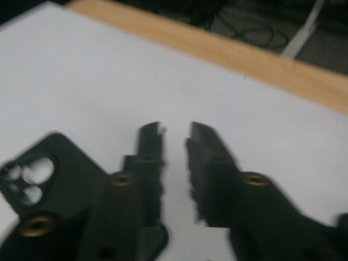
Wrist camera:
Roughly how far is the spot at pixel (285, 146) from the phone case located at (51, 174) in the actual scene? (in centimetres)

23.1 cm

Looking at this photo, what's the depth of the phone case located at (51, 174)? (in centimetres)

21.1 cm

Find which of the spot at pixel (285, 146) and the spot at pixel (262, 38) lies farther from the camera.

the spot at pixel (262, 38)

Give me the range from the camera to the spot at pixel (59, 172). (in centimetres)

21.3 cm

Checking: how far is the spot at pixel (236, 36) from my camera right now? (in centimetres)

148.7 cm

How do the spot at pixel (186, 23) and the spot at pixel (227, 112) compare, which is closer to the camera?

the spot at pixel (227, 112)

